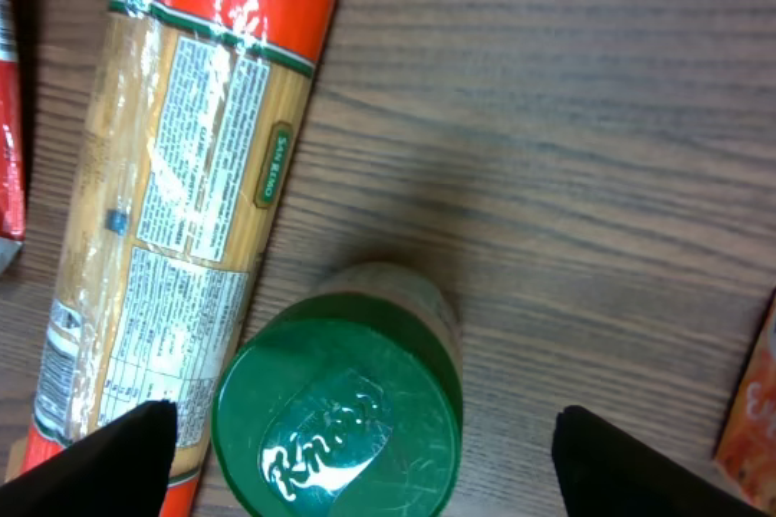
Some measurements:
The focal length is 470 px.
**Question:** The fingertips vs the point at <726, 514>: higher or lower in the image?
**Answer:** higher

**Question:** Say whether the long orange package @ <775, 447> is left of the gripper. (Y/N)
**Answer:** N

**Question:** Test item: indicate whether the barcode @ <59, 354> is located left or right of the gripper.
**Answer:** left

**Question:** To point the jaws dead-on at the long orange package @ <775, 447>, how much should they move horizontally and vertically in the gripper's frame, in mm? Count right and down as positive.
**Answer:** (131, 47)

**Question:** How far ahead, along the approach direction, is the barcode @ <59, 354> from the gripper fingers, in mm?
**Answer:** 87

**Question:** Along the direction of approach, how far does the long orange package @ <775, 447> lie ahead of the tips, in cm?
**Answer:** 3.9

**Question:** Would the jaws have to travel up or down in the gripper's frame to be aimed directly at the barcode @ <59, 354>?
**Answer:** down

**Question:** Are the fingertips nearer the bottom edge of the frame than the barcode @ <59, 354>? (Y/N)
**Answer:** Y

